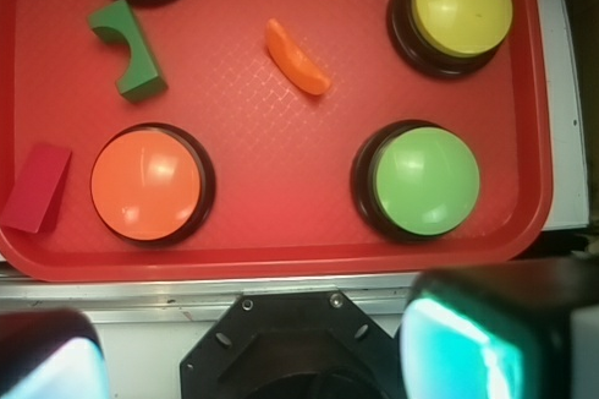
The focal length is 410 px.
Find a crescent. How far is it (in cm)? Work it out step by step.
Pixel: (298, 59)
Opposite edges: (265, 31), (323, 95)
Size in the image = √((323 − 265)² + (95 − 31)²) = 86 px
Real size ≈ 6.2 cm
Distance from the camera = focal length × real size ÷ size in the image = 410 × 6.2 ÷ 86 = 29.6 cm
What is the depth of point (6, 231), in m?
0.284
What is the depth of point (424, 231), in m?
0.260
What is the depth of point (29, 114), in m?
0.296
